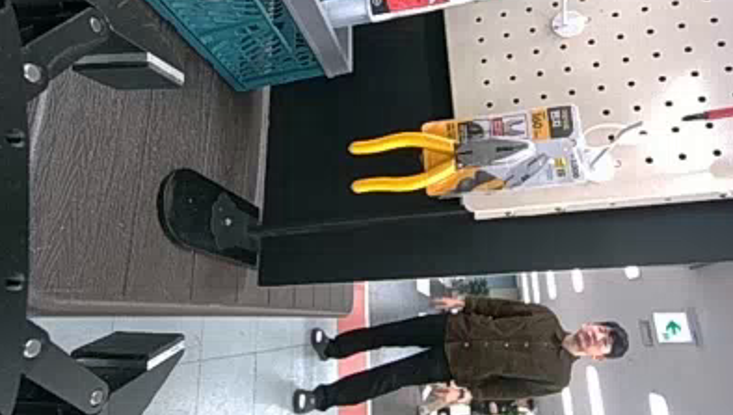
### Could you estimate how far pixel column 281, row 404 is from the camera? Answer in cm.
Close to 201.9 centimetres.

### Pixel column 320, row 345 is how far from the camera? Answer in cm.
Somewhere near 241.8 centimetres.

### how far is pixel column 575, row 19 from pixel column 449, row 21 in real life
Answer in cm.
Approximately 14.2 centimetres.

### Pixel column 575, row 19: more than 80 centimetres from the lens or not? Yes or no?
no

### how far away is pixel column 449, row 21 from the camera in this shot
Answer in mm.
The depth is 496 millimetres.

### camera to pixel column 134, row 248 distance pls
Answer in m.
Approximately 0.335 metres.

